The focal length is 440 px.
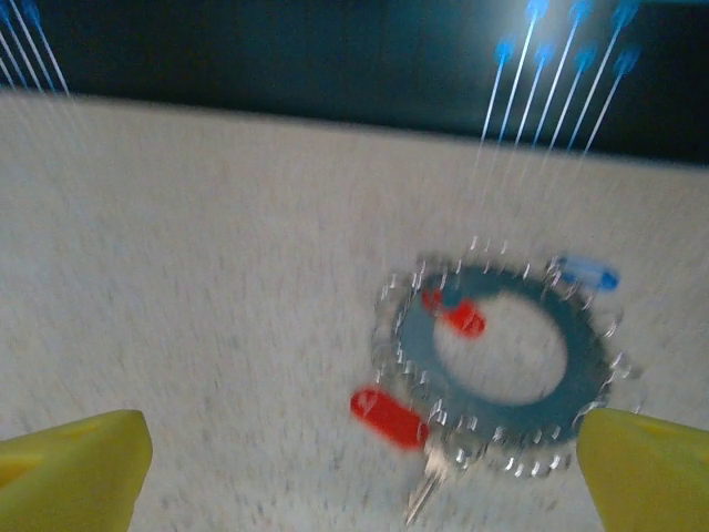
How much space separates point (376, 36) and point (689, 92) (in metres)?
0.302

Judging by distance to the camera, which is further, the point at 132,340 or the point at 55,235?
the point at 55,235

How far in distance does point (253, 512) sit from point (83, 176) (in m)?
0.351

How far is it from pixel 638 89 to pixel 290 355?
409mm

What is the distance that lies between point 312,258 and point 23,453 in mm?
270

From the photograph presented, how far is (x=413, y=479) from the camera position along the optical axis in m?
0.227

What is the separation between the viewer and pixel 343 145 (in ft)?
1.476

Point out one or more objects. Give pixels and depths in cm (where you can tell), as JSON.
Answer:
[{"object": "keyring", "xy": [499, 357]}, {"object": "red key", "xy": [388, 416], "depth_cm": 25.0}, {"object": "blue key", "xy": [587, 272], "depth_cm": 33.1}]

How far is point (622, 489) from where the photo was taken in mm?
79

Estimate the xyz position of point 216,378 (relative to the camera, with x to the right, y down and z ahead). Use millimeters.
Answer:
(-86, 66, 265)

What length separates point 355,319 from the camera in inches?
11.70

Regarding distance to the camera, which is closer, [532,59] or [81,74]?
[532,59]

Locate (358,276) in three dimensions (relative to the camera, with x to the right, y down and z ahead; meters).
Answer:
(0.002, 0.005, 0.325)

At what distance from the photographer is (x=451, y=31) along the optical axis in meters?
0.406

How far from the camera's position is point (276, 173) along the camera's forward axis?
16.29 inches

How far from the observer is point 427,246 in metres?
0.348

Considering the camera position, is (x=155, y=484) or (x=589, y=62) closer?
(x=155, y=484)

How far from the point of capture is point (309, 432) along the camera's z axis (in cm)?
24.3
